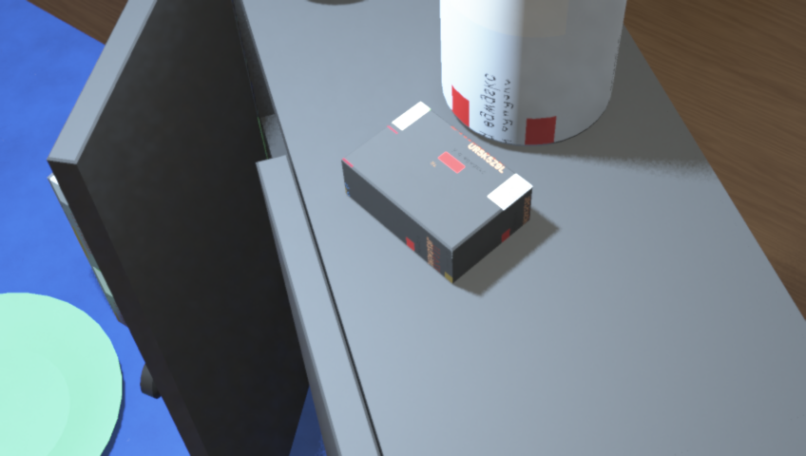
Pixel [565, 218] nearer to the lens than pixel [55, 438]? Write 1 for yes and 0 for no. Answer: 1
What is the depth value of the box @ [437, 191]? Answer: Around 0.417m.
Is pixel [18, 400] in excess of 0.8m from the lens? Write 1 for yes and 0 for no. Answer: 1
Could you figure out which of pixel [635, 434] and pixel [707, 56] is farther away? Answer: Pixel [707, 56].
How much distance separates the camera from pixel [21, 339]? Answer: Around 1.011m.
